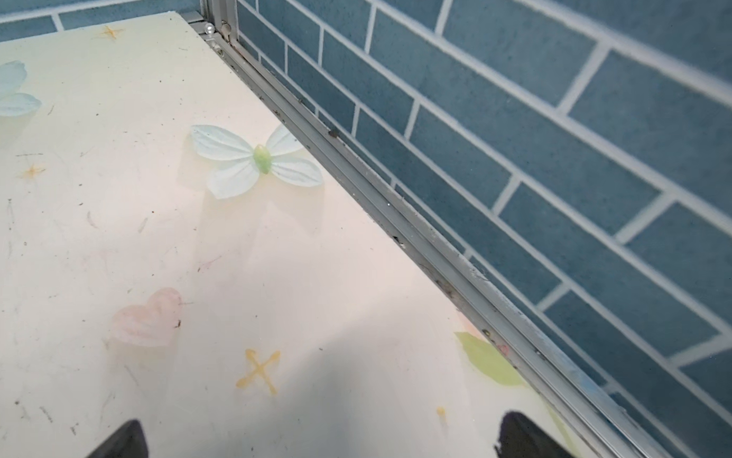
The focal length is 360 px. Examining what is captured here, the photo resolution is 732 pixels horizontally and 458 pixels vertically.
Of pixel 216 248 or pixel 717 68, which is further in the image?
pixel 216 248

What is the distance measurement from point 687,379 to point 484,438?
12.5 cm

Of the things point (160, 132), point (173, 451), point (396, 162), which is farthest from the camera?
point (396, 162)

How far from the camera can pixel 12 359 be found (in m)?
0.156

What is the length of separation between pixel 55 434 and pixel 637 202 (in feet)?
0.998

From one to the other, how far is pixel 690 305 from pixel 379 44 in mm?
249

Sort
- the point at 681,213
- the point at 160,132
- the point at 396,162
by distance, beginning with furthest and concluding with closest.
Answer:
the point at 396,162 > the point at 160,132 > the point at 681,213

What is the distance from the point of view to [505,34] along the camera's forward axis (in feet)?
0.716

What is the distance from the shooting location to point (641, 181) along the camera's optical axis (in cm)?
20.3

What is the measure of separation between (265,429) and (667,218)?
222mm

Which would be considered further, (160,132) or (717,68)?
(160,132)

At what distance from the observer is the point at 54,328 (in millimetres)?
169

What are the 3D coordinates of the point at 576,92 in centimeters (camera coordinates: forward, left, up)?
(20.5, -10.8, 6.7)

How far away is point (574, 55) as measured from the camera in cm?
19.9

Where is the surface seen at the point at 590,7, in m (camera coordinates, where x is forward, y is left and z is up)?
(0.186, -0.104, 0.099)

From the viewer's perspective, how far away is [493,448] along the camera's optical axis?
189 millimetres

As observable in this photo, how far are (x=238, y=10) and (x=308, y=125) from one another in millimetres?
207

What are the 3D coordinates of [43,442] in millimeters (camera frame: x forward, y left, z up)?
(141, 145, -90)

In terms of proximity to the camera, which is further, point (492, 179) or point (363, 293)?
point (492, 179)

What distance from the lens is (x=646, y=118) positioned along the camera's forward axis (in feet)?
0.621

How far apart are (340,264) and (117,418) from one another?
5.62 inches

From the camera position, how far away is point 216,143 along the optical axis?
0.276 metres

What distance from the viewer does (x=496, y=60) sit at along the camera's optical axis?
22.8 centimetres
